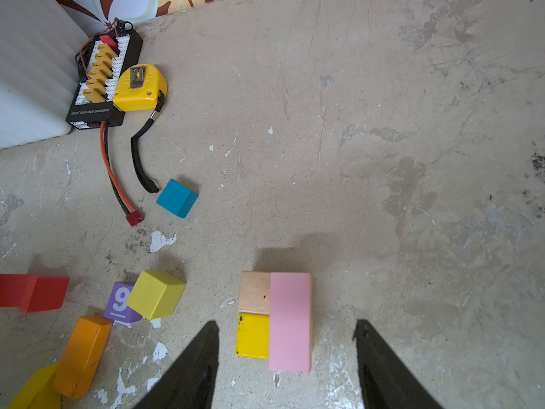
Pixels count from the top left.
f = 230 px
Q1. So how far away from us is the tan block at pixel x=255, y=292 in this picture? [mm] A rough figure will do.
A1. Maybe 186 mm.

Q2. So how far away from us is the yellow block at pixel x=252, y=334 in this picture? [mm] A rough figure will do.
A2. Maybe 178 mm.

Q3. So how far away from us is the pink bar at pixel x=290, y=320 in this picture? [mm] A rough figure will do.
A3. Maybe 161 mm.

